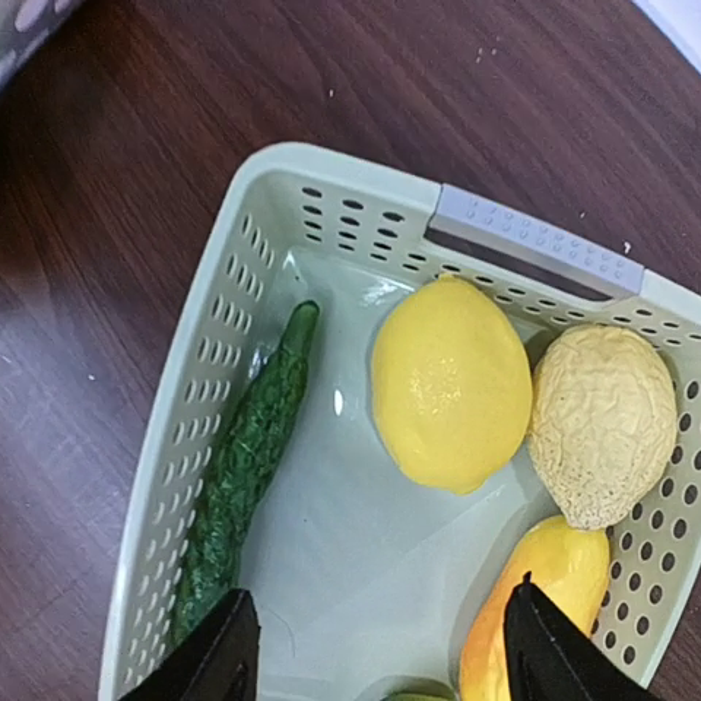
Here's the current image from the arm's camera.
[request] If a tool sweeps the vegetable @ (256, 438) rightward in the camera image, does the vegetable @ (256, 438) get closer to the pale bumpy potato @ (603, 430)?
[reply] Yes
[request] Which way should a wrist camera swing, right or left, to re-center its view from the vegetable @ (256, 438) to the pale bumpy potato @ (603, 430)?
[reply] Right
